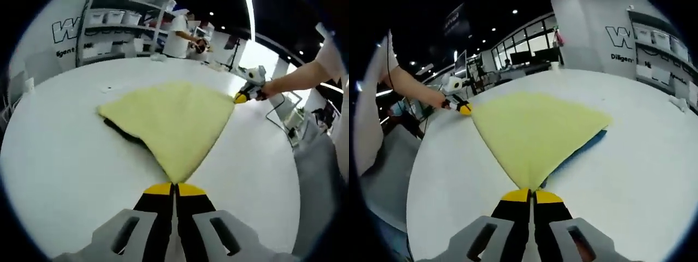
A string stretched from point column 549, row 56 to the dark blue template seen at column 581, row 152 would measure 299 centimetres.
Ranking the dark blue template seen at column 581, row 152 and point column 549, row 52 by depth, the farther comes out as point column 549, row 52.
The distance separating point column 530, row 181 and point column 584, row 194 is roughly 6 centimetres.
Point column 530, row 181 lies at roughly 13 centimetres from the camera.
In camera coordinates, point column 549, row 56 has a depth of 232 centimetres.
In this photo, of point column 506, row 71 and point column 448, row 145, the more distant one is point column 506, row 71.
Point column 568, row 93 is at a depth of 35 centimetres.
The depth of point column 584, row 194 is 11 centimetres.
